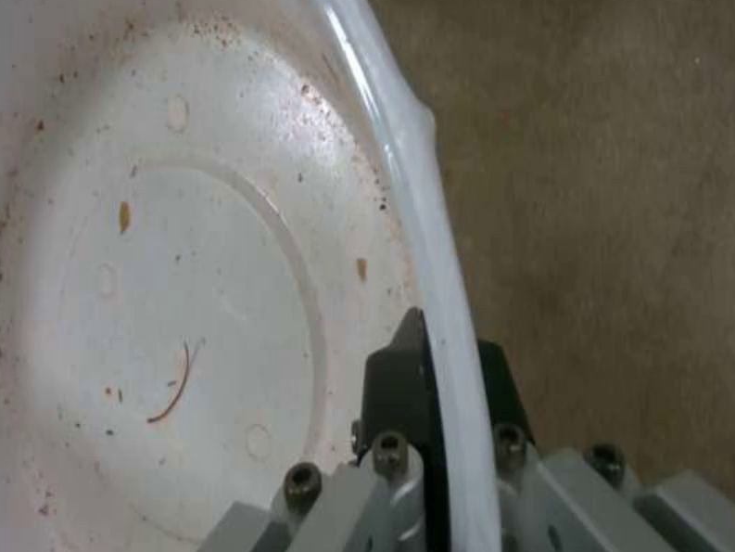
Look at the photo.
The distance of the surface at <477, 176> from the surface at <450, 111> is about 8.5 cm.
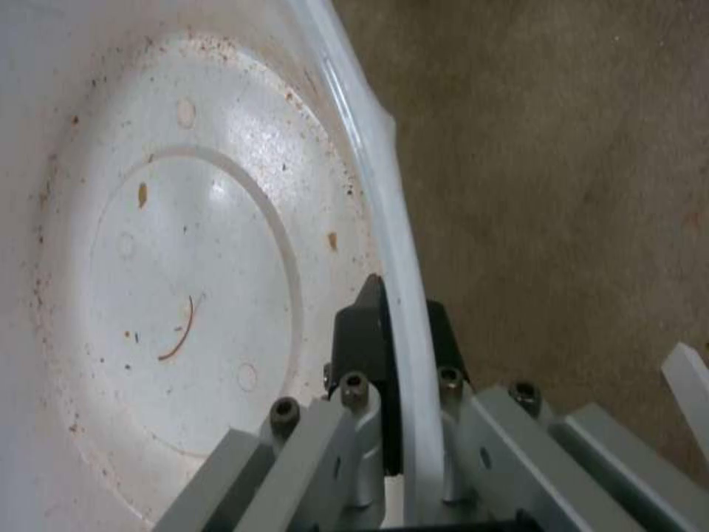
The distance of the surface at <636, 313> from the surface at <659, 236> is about 10.1 cm.
